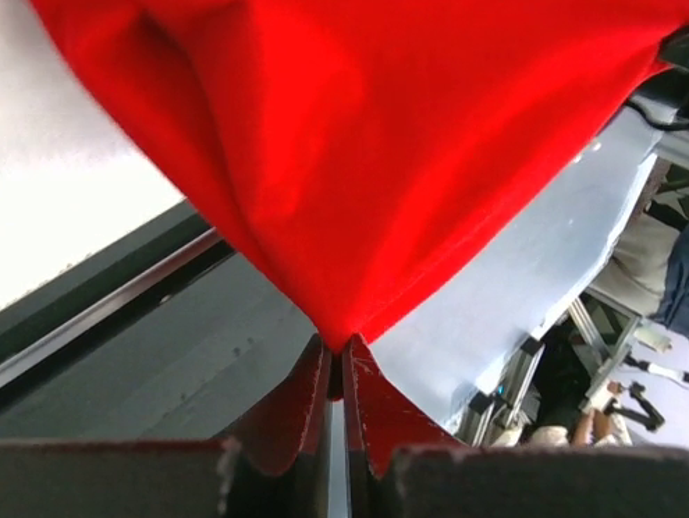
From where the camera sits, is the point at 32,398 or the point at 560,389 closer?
the point at 32,398

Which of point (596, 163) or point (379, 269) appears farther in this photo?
point (596, 163)

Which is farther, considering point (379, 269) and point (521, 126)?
point (521, 126)

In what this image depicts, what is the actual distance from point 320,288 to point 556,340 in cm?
323.1

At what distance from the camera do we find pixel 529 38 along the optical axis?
18.0 centimetres

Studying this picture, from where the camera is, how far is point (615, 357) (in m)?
2.95

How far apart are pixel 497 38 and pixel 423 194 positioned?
0.06 metres

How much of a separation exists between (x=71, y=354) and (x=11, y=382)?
0.02 meters

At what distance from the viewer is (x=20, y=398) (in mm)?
197

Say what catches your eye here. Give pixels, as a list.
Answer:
- red t-shirt [354,117]

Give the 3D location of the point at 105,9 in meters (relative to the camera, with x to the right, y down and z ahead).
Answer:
(-0.061, -0.064, 0.140)

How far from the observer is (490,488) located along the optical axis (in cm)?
3.1

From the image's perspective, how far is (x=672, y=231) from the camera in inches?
72.17

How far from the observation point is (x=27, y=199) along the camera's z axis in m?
0.16

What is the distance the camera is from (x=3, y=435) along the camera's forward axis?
0.645 feet

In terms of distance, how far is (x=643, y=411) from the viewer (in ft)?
8.96

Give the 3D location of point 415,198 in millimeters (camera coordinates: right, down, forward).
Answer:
(19, -16, 152)

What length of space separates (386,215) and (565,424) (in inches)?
118.08
